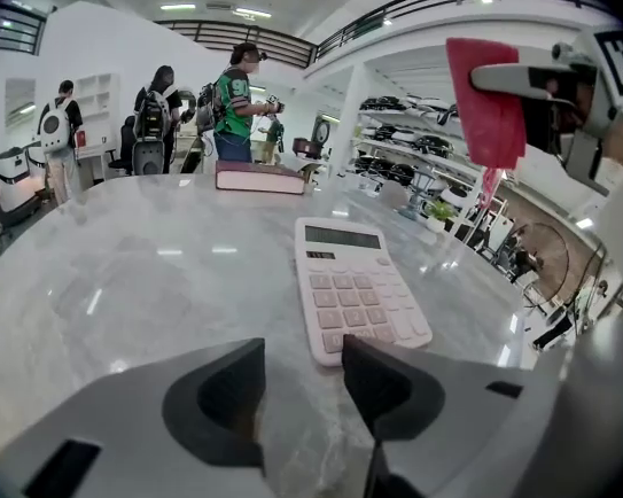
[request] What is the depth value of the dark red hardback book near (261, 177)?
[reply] 36.8 cm
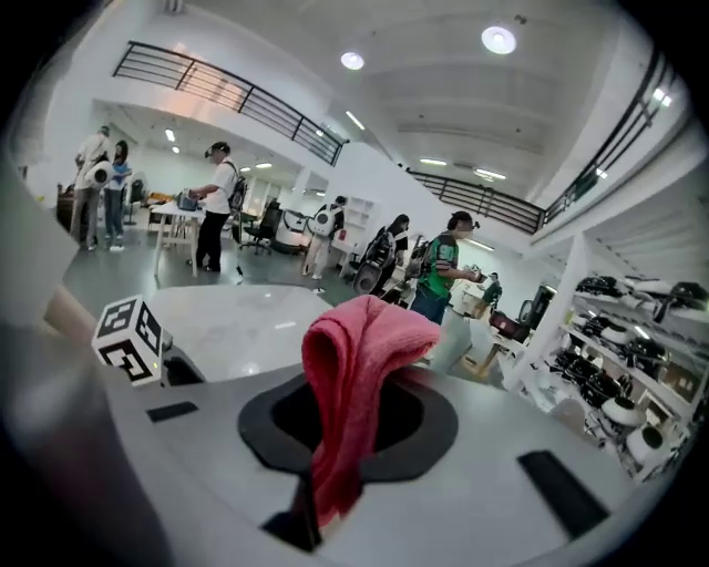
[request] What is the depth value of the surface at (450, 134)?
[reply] 372.3 cm
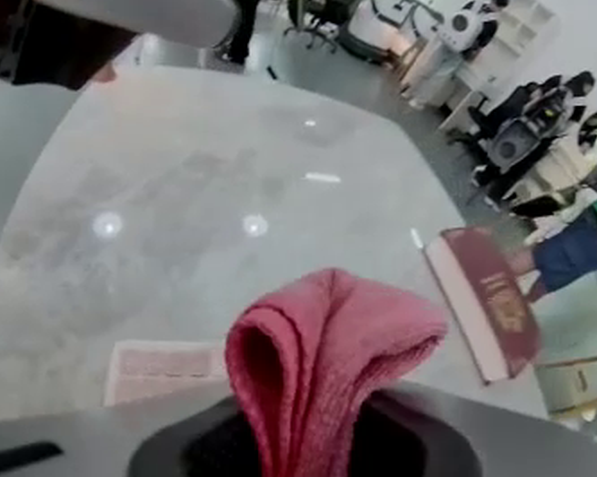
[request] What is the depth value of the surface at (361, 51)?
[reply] 281.0 cm
